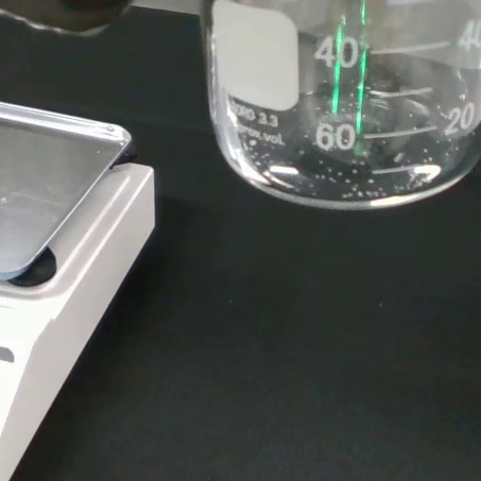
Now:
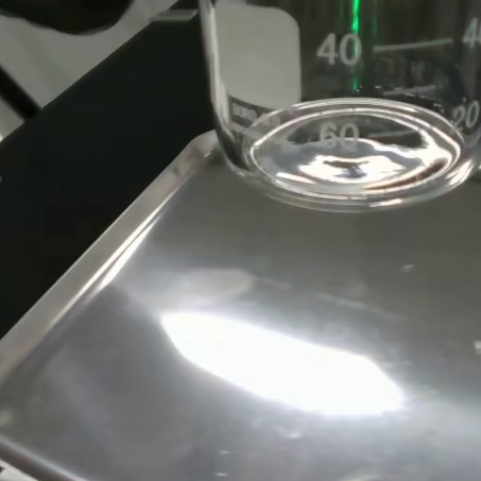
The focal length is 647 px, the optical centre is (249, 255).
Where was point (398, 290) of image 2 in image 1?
out of view
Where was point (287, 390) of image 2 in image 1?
out of view
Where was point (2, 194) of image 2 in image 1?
out of view
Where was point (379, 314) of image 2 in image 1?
out of view
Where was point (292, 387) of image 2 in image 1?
out of view
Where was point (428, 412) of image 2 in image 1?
out of view
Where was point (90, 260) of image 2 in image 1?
out of view
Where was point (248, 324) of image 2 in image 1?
out of view
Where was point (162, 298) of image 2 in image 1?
out of view
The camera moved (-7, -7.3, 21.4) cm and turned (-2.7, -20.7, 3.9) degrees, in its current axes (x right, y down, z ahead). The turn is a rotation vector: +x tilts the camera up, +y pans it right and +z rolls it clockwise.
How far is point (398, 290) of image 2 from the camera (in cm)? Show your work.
Match in image 1: out of view, so can't triangulate
Depth by eye ≈ 19.5 cm
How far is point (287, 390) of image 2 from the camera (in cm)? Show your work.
Match in image 1: out of view, so can't triangulate
Depth by eye ≈ 17.5 cm
